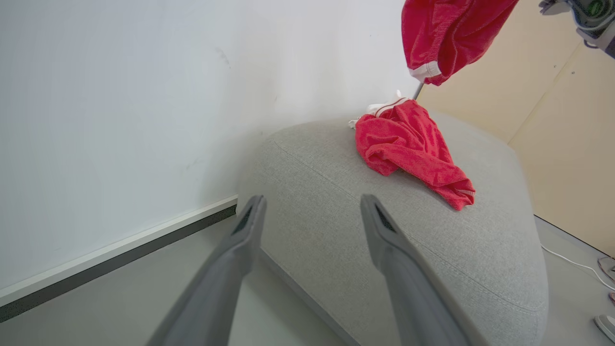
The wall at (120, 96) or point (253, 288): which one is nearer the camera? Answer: the wall at (120, 96)
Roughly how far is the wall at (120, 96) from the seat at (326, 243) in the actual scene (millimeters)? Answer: 392 mm
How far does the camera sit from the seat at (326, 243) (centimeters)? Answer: 38.3 cm
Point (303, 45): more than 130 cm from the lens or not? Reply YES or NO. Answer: NO
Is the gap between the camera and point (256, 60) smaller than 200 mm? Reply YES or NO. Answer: NO
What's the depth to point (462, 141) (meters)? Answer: 0.665 m
